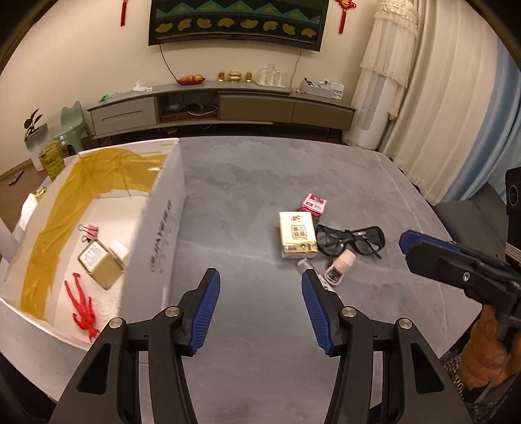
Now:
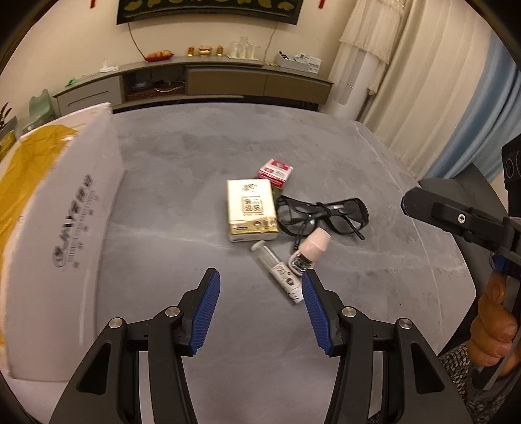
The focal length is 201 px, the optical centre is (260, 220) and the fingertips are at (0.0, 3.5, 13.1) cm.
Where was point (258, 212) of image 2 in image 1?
[303, 237]
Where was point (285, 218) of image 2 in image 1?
[322, 242]
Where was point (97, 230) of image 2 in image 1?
[172, 245]
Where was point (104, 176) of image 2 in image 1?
[177, 201]
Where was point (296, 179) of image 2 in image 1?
[329, 211]
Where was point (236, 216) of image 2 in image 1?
[287, 239]
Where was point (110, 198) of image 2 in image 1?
[179, 219]
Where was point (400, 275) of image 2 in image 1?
[409, 287]
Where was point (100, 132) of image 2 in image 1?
[174, 164]
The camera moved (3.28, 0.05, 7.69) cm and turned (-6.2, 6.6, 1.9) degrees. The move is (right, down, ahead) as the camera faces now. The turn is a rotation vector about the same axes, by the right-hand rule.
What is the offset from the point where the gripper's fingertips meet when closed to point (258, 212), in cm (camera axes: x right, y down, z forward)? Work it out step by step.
In image 1: (303, 237)
Lens distortion: too large to triangulate
Depth by eye ≈ 22.2 cm
Right of the camera = (x - centre x) · depth / focal length = (258 - 260) · 22.2 / 201 = -0.2 cm
Down from the camera = (y - centre y) · depth / focal length = (212 - 220) · 22.2 / 201 = -0.9 cm
From the fingertips = (right, down, depth) - fingertips = (-0.2, -0.9, 22.2) - (0.0, 3.5, 13.1) = (-0.2, -4.4, 9.1) cm
If I closed now, would that point be between the fingertips? no
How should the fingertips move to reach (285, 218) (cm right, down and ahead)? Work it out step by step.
In image 1: (322, 242)
Lens distortion: too large to triangulate
Depth by eye ≈ 23.7 cm
Right of the camera = (x - centre x) · depth / focal length = (285 - 260) · 23.7 / 201 = 2.9 cm
Down from the camera = (y - centre y) · depth / focal length = (218 - 220) · 23.7 / 201 = -0.2 cm
From the fingertips = (right, down, depth) - fingertips = (2.9, -0.2, 23.7) - (0.0, 3.5, 13.1) = (2.9, -3.7, 10.6) cm
If I closed now, would that point be between the fingertips? no
